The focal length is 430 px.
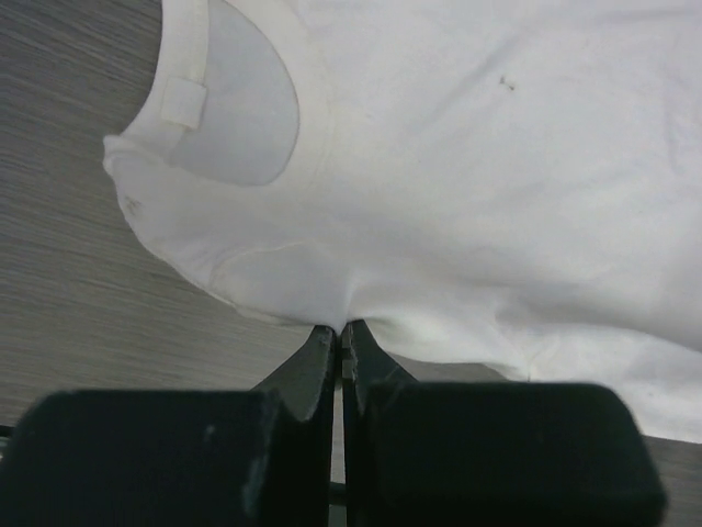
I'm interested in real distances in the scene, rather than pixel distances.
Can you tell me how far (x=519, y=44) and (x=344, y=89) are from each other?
6.09 inches

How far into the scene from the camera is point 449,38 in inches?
13.30

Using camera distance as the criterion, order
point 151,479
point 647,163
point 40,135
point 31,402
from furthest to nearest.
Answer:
point 647,163
point 31,402
point 40,135
point 151,479

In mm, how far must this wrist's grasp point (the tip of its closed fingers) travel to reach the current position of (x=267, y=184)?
198

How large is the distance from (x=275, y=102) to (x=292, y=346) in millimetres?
186

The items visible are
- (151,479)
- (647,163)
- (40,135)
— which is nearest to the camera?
(151,479)

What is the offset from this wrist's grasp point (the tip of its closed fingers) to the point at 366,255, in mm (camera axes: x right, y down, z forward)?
(15, -27, 198)

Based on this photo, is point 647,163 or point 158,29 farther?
point 647,163

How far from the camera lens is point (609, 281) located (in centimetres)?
41.0

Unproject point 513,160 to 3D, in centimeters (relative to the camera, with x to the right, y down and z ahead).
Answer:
(13.8, -9.0, 36.7)

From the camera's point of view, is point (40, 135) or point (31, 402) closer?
point (40, 135)

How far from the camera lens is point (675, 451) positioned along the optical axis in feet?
1.533

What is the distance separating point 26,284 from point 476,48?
37.8 centimetres

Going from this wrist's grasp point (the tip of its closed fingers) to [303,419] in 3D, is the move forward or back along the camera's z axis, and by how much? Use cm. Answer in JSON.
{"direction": "back", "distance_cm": 10.8}

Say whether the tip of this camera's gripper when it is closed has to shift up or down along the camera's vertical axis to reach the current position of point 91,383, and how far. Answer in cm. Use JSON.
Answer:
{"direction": "down", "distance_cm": 6.8}

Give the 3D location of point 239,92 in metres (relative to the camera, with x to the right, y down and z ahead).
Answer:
(-0.080, -0.124, 0.307)

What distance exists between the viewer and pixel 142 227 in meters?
0.301

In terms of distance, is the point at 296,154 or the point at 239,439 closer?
the point at 239,439

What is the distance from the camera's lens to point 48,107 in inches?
11.02

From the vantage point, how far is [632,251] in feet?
1.352

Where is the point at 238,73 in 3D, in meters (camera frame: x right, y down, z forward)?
(-0.081, -0.137, 0.304)

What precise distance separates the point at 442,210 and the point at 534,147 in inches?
3.96

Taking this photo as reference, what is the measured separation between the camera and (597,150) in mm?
386

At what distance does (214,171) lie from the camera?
0.311 metres

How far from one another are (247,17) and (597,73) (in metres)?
0.299

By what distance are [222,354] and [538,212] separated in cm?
29.3

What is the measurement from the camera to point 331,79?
32.0cm
